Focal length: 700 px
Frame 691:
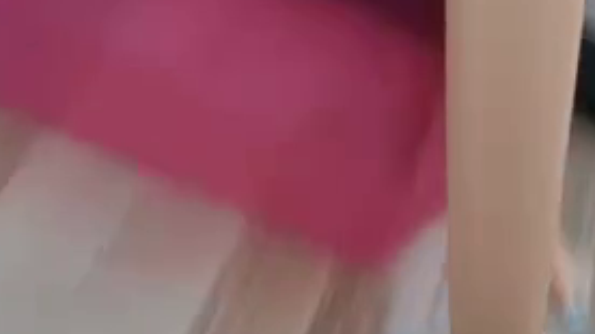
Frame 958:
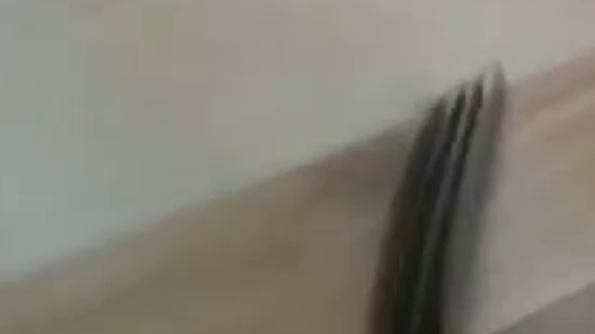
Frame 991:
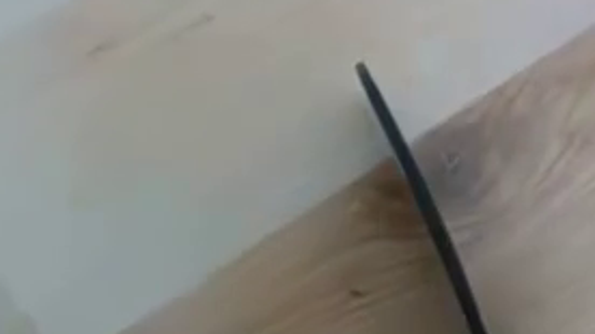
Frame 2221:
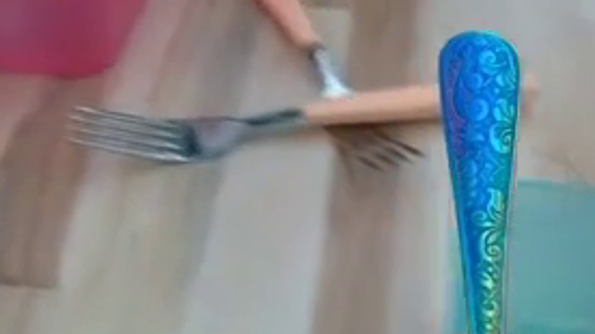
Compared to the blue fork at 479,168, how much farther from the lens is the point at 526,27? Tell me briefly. Estimated 26.1 centimetres.
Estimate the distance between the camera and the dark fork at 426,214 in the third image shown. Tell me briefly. About 9.4 centimetres.
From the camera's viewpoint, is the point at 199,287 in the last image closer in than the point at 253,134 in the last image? yes
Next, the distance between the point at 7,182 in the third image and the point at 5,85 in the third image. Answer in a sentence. I get 1.2 centimetres.
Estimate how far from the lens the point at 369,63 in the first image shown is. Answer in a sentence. The depth is 40.1 centimetres.
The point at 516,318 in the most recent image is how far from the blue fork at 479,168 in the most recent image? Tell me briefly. Estimated: 14.8 centimetres.
